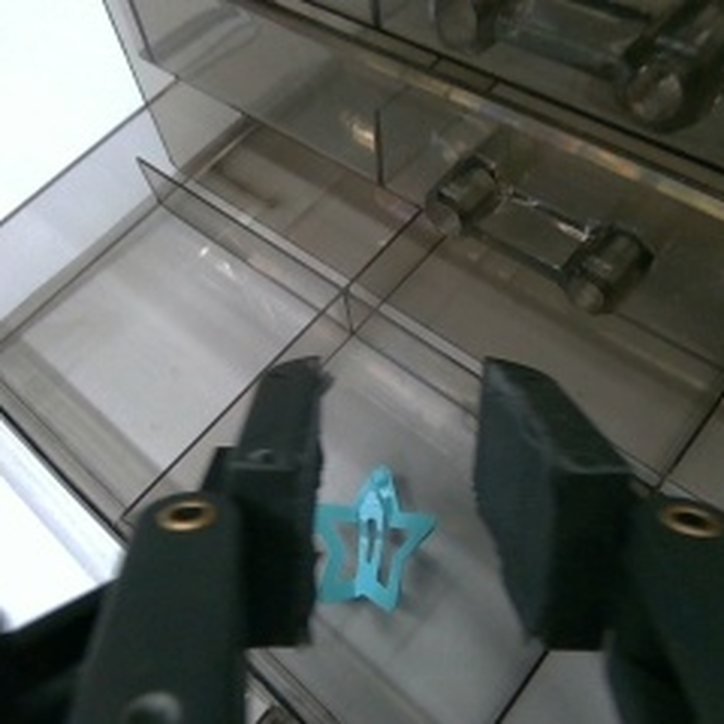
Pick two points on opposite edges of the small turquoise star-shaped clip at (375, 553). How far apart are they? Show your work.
True span ≈ 2.6 cm
Opposite edges: (375, 469), (375, 601)
Apparent span = 601 − 469 = 132 px
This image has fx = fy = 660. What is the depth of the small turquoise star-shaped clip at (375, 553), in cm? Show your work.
Distance = focal length × true span / apparent span = 660 × 2.6 / 132 = 13.0 cm
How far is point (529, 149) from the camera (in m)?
0.098
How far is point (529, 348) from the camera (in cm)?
14.9
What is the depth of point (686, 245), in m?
0.091
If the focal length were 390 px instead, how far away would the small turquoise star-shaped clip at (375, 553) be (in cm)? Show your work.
Distance = focal length × true span / apparent span = 390 × 2.6 / 132 = 7.7 cm
